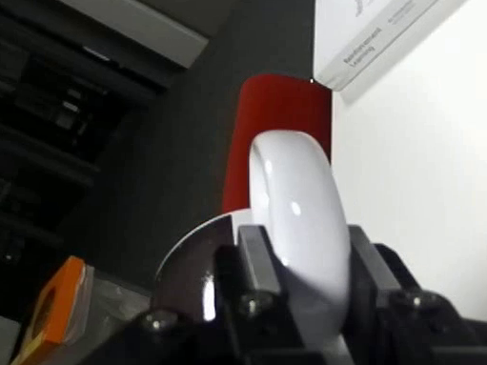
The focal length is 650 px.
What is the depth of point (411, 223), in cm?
57.3
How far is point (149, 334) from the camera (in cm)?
11.9
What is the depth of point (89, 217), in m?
5.784
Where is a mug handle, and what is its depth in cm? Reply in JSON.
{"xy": [294, 192], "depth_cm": 16.0}
